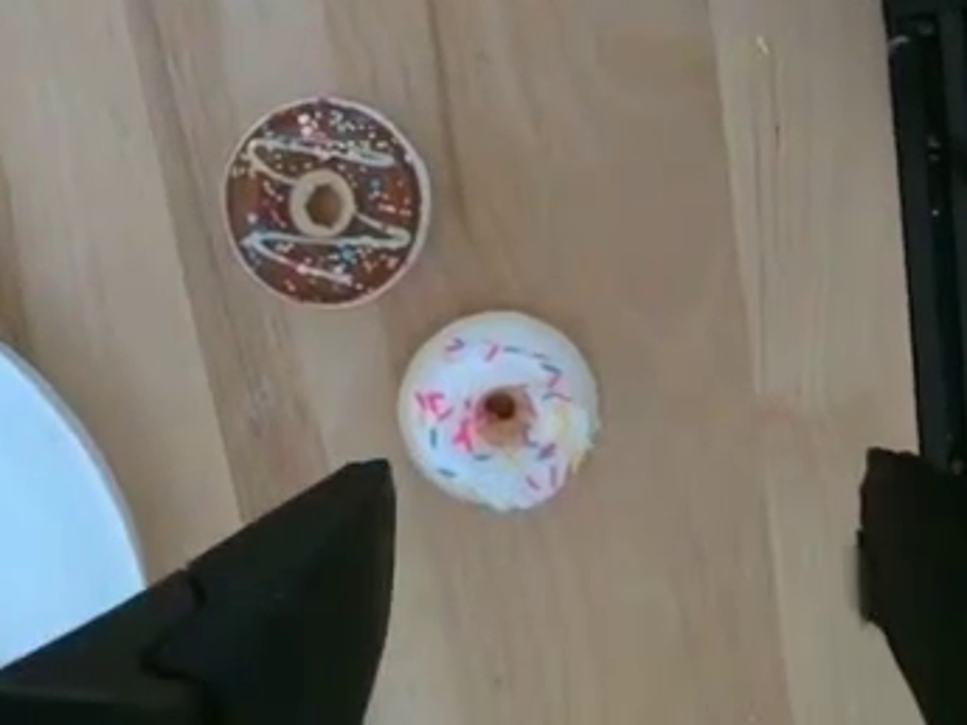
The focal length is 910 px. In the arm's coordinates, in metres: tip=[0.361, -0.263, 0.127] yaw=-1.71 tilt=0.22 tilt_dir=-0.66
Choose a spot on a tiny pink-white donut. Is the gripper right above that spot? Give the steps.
Tiny pink-white donut: at (504, 406)
Where the gripper would land: (527, 322)
Gap right in the picture ≈ -0.006 m
Gap up in the picture ≈ -0.022 m
Picture right, in the arm's axes = (cos(yaw), sin(yaw)) = (cos(-1.71), sin(-1.71)) = (-0.139, -0.990)
Picture up, in the arm's axes = (-sin(yaw), cos(yaw)) = (0.990, -0.139)
Move = gap right × picture right + gap up × picture up = -0.006 × (-0.139, -0.990) + (-0.022) × (0.990, -0.139) = (-0.021, 0.009) m
Target = tip + move = (0.361, -0.263) + (-0.021, 0.009) = (0.340, -0.254) m
Distance to move = √((-0.021)² + 0.009²) = 0.023 m
Lined up (within 0.02 m)? 0.023 ≥ 0.02, so no
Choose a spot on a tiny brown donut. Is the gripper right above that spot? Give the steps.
Tiny brown donut: at (324, 203)
Where the gripper would land: (527, 322)
Gap right in the picture ≈ -0.046 m
Gap up in the picture ≈ 0.029 m
Picture right, in the arm's axes = (cos(yaw), sin(yaw)) = (cos(-1.71), sin(-1.71)) = (-0.139, -0.990)
Picture up, in the arm's axes = (-sin(yaw), cos(yaw)) = (0.990, -0.139)
Move = gap right × picture right + gap up × picture up = -0.046 × (-0.139, -0.990) + 0.029 × (0.990, -0.139) = (0.035, 0.042) m
Target = tip + move = (0.361, -0.263) + (0.035, 0.042) = (0.396, -0.221) m
Distance to move = √(0.035² + 0.042²) = 0.055 m
Lined up (within 0.02 m)? 0.055 ≥ 0.02, so no
